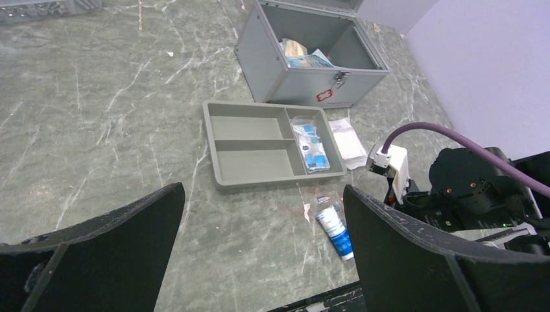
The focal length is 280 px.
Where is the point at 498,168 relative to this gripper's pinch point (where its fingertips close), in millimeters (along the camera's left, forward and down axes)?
(-220, 115, -8)

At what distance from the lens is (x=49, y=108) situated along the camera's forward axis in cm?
36.2

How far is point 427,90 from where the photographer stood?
33.53 inches

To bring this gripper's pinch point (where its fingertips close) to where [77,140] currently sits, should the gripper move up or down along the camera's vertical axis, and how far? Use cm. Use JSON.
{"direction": "up", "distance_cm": 3.9}

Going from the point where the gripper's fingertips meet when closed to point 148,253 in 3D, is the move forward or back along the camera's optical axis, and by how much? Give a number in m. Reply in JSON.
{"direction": "back", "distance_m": 0.040}

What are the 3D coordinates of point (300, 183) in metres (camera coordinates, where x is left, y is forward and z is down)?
(-0.045, 0.480, 0.044)

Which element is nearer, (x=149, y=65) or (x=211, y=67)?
(x=149, y=65)

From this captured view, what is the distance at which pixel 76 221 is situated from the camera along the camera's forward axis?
0.32 m

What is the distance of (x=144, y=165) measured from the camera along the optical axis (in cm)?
38.0

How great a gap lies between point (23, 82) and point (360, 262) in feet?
1.52

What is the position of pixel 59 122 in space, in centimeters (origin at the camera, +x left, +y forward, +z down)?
(27.9, 35.9, -4.6)

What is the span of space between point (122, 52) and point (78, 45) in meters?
0.06

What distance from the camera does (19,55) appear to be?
1.239 feet

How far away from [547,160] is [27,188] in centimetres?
56.8

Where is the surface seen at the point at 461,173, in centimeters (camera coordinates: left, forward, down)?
(-19.6, 29.1, 1.6)

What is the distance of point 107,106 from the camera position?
39.6 cm

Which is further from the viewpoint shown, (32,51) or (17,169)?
(32,51)

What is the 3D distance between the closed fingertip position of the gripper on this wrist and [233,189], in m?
0.28

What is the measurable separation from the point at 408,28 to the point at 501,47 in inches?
12.30

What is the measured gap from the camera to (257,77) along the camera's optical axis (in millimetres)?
504

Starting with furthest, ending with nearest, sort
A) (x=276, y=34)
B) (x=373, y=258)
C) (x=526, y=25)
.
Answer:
1. (x=526, y=25)
2. (x=276, y=34)
3. (x=373, y=258)

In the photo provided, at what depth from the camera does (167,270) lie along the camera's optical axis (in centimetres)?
33.4

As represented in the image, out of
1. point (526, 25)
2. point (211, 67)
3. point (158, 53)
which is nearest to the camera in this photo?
point (158, 53)

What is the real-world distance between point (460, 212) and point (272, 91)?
319 mm

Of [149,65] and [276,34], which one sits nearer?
[149,65]

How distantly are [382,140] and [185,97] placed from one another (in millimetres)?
434

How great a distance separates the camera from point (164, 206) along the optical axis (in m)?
0.12
